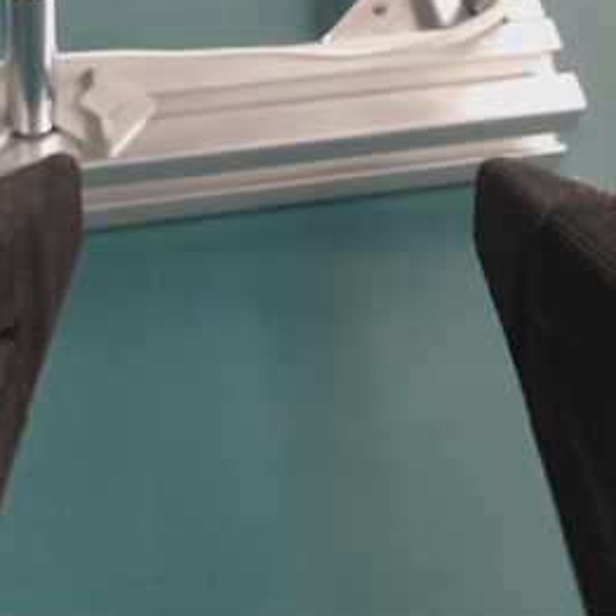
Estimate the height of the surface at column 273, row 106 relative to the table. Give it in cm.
Its height is 2.7 cm.
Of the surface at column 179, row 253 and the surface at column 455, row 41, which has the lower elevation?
It's the surface at column 179, row 253.
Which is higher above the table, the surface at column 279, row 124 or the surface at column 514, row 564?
It's the surface at column 279, row 124.
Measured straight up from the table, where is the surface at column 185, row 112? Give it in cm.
It's 2.7 cm up.
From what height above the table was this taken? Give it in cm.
It's 32.4 cm up.
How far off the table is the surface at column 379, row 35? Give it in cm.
Its height is 2.5 cm.
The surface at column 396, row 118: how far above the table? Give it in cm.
It's 2.8 cm up.
